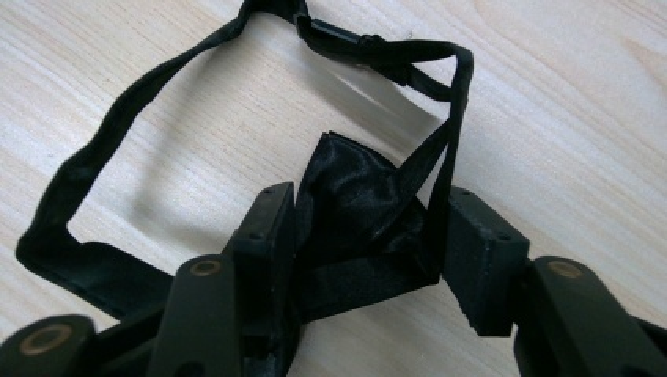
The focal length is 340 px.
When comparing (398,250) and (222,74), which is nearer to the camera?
(398,250)

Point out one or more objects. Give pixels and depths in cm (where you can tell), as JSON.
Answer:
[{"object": "black bow tie", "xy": [354, 212]}, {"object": "strap", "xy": [118, 134], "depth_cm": 11.9}]

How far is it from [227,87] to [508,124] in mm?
99

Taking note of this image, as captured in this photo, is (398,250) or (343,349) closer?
(398,250)

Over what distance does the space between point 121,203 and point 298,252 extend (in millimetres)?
71

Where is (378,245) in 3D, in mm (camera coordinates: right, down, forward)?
(13, 17, 98)

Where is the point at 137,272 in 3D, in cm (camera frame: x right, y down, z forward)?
(-5.6, 2.4, 9.8)

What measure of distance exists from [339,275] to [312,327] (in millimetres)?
34

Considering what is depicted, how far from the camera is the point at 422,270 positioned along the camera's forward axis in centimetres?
9.6

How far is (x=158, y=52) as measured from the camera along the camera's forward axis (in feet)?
0.396

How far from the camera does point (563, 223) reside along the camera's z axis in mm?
116

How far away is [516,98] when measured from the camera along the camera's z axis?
0.117 meters

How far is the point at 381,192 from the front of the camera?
0.317 feet

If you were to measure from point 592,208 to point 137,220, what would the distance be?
0.520 ft

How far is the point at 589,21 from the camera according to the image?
0.116 meters

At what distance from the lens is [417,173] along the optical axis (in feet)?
0.317

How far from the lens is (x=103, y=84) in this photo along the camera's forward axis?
0.399 ft
